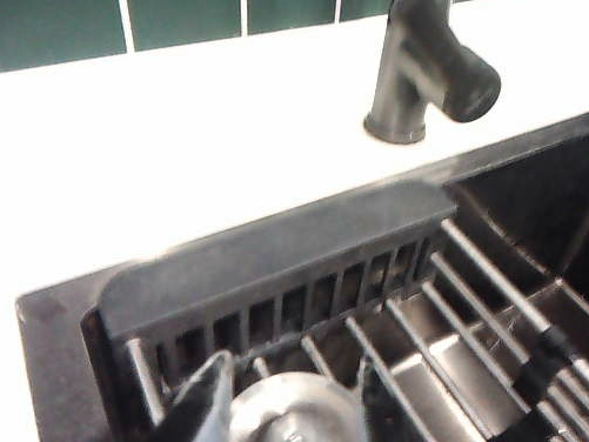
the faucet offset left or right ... 5.4 cm right
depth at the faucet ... 31.7 cm
